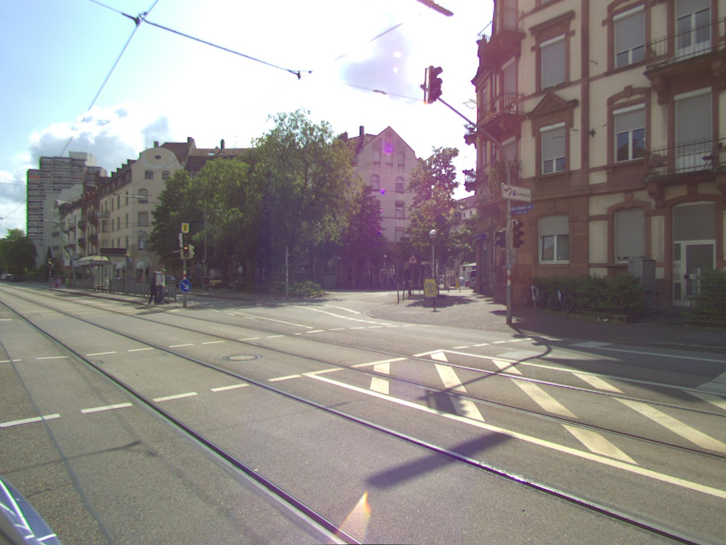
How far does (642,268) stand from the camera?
14.8 metres

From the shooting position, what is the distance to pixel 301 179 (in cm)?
3343

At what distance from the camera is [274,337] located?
10.8 metres

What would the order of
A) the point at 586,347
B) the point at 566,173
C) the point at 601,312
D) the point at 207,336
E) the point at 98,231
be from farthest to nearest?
the point at 98,231
the point at 566,173
the point at 601,312
the point at 207,336
the point at 586,347

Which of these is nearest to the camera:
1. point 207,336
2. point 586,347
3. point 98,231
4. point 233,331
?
point 586,347

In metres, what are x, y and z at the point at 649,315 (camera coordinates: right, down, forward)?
(9.25, 1.34, 14.48)

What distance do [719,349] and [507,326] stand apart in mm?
5319

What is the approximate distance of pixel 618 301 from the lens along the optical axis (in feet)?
45.1

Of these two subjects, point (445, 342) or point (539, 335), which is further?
point (539, 335)

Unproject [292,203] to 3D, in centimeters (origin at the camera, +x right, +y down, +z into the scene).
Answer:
(-475, -452, 3063)

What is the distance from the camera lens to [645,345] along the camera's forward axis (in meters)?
9.63

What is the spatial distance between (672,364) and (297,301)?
67.9ft

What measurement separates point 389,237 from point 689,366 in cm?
5310

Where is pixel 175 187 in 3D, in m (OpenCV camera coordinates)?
(-21.43, -9.41, 52.12)

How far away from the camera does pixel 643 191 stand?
54.4 ft

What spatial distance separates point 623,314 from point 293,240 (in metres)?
23.9

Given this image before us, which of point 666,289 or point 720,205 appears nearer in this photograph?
point 720,205

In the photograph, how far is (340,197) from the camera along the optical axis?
3261cm

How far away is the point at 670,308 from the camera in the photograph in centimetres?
1581

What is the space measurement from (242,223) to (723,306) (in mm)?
26465

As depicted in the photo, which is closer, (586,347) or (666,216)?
(586,347)

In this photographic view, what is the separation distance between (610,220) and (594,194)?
1206mm

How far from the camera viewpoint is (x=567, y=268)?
1860cm
